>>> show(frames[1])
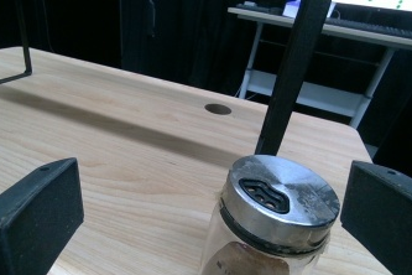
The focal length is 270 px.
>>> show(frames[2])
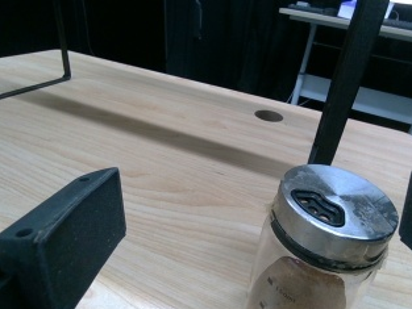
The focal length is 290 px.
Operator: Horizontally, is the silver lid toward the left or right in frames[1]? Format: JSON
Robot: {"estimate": "right"}
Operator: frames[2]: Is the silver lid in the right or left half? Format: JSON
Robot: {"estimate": "right"}
